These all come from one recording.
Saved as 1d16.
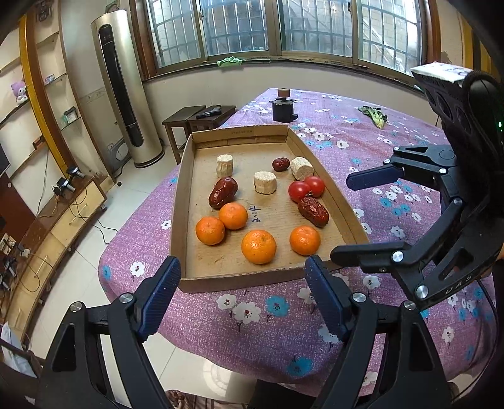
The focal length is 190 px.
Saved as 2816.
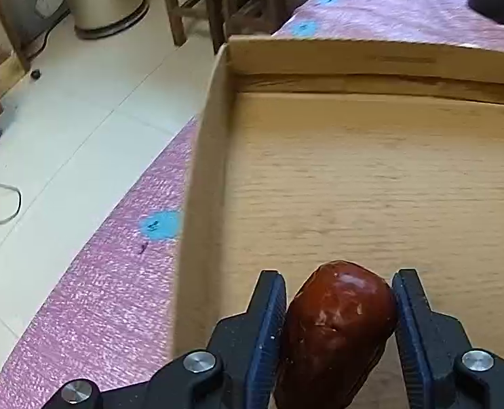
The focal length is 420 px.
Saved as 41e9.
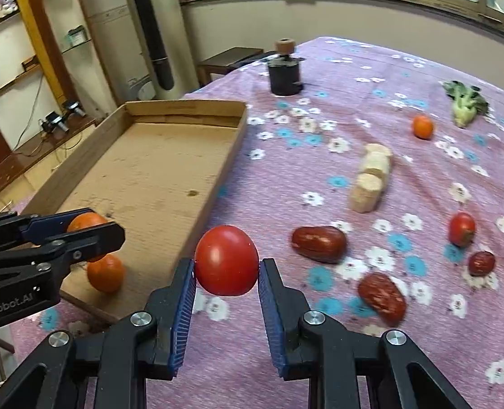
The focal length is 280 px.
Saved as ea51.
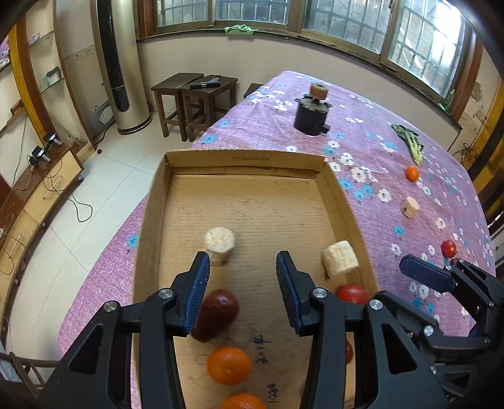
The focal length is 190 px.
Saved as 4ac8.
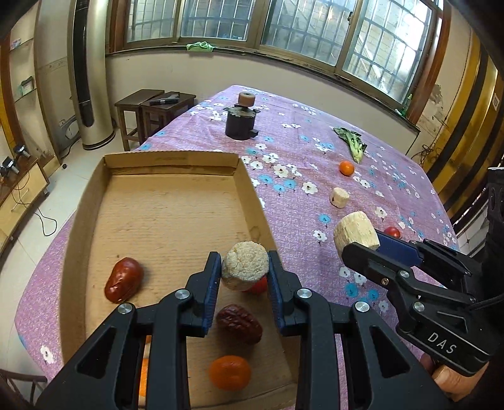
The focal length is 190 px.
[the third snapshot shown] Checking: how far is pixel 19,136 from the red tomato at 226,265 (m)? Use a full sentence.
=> Pixel 19,136 and the red tomato at 226,265 are 2.229 m apart.
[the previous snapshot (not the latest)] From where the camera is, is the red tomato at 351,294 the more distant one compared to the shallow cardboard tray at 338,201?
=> nope
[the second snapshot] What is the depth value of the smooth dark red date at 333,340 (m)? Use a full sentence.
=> The smooth dark red date at 333,340 appears at a camera distance of 0.097 m.
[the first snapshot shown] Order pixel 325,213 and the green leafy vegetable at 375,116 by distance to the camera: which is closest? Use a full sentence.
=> Between pixel 325,213 and the green leafy vegetable at 375,116, the lens is nearest to pixel 325,213.
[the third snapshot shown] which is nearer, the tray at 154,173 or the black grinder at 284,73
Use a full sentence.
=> Measured from the camera, the closer of the tray at 154,173 and the black grinder at 284,73 is the tray.
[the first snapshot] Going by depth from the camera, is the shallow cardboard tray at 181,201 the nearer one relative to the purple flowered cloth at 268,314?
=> nope
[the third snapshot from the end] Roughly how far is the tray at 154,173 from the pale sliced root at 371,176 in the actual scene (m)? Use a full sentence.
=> The actual distance between the tray at 154,173 and the pale sliced root at 371,176 is close to 0.241 m.
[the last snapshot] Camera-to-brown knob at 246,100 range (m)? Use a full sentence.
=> Looking through the camera, the brown knob at 246,100 is about 0.335 m away.
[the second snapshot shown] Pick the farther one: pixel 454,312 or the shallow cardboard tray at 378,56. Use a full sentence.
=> Of pixel 454,312 and the shallow cardboard tray at 378,56, the one with the larger depth is the shallow cardboard tray at 378,56.
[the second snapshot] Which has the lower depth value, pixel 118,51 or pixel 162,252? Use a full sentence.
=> Measured from the camera, the closer of pixel 118,51 and pixel 162,252 is pixel 162,252.
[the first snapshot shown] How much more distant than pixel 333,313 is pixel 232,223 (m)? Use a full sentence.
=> With pixel 333,313 set to zero depth, pixel 232,223 sits at 0.149 m.
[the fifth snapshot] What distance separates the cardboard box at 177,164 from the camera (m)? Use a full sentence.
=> Measured from the camera, the cardboard box at 177,164 is 0.259 m away.
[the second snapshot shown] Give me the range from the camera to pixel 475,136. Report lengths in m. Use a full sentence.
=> The depth of pixel 475,136 is 0.220 m.
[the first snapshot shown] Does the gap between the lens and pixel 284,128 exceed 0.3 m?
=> yep
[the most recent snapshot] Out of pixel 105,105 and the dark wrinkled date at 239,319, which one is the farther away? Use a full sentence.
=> Of pixel 105,105 and the dark wrinkled date at 239,319, the one farther from the camera is pixel 105,105.
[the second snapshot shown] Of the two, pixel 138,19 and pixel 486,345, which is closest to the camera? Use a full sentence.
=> Out of pixel 138,19 and pixel 486,345, closest to the camera is pixel 486,345.
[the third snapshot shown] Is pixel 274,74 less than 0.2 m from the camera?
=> nope
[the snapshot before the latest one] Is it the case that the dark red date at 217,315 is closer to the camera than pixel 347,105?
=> yep
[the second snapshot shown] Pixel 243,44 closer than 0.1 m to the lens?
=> nope
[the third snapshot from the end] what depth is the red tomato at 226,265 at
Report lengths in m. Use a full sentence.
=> From the look of it, the red tomato at 226,265 is 0.114 m from the camera.
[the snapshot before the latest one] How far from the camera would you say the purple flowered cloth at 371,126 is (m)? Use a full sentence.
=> The estimated depth of the purple flowered cloth at 371,126 from the camera is 0.389 m.
